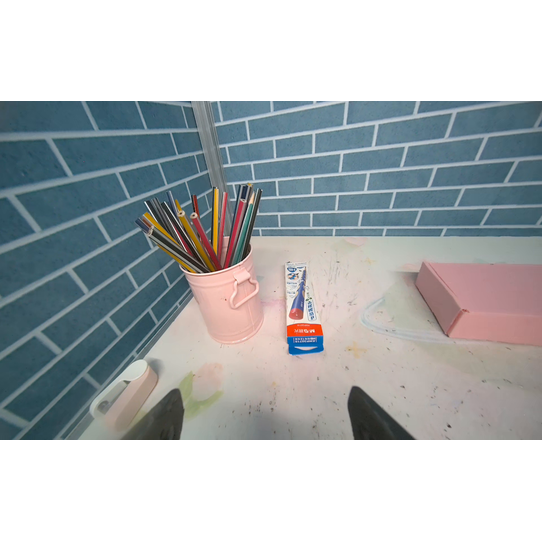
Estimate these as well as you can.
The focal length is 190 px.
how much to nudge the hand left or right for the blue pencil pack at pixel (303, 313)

Right: 6.3 centimetres.

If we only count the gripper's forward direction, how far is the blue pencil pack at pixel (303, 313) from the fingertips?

17.6 centimetres.

